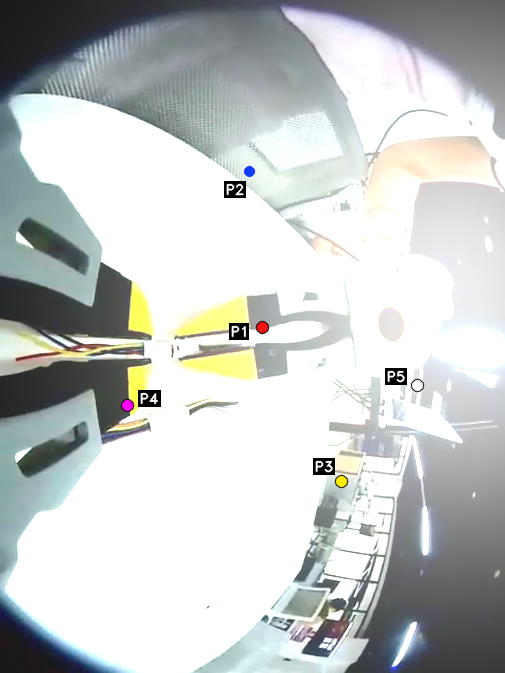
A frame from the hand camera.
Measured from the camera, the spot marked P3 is 364 cm away.
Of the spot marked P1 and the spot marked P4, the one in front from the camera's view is the spot marked P4.
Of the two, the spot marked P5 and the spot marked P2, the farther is the spot marked P5.
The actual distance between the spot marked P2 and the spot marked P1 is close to 22 cm.
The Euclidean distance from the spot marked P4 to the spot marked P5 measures 644 cm.
